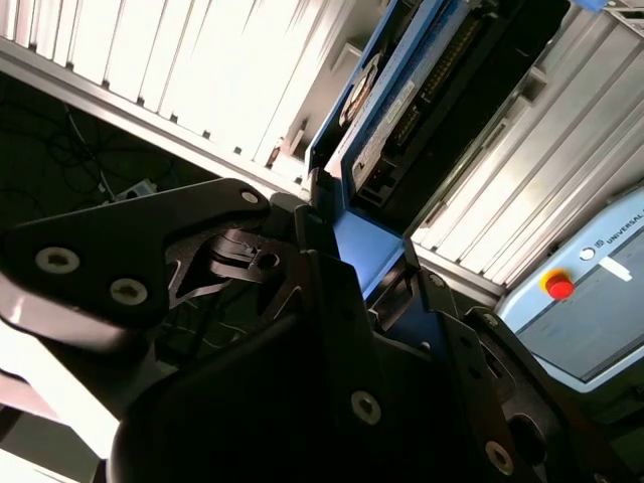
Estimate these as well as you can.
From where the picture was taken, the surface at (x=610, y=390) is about 185 centimeters away.
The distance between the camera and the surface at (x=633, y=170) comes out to 46 centimeters.
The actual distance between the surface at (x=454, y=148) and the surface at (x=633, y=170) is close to 47 centimeters.
